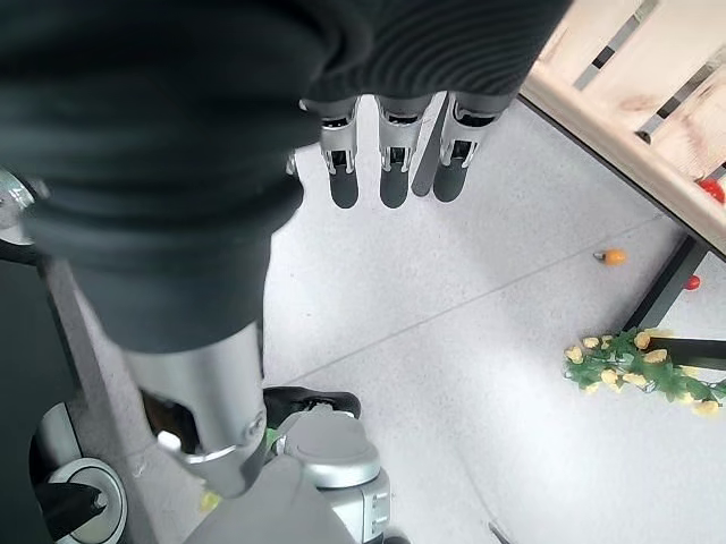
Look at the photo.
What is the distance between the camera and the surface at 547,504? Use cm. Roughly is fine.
60 centimeters
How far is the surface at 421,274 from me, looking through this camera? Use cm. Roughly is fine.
66 centimeters
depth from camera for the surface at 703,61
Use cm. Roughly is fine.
27 centimeters
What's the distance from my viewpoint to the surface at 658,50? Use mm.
275 millimeters
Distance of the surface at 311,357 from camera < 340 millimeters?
no
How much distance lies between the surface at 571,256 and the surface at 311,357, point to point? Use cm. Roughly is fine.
52 centimeters
